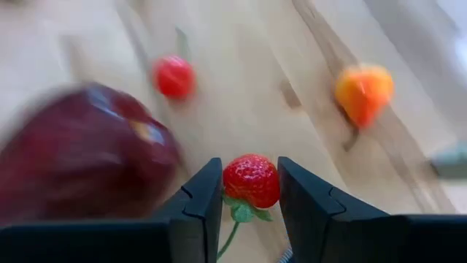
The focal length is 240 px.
In a swap of the small orange-yellow fruit at (365, 85) and the red cherry at (172, 70), is the small orange-yellow fruit at (365, 85)'s trip across the image toward the left or right?
A. right B. left
B.
A point further along the ray from the small orange-yellow fruit at (365, 85) past the red cherry at (172, 70) lies on which side of the red cherry at (172, 70), right or left?
A. left B. right
A.
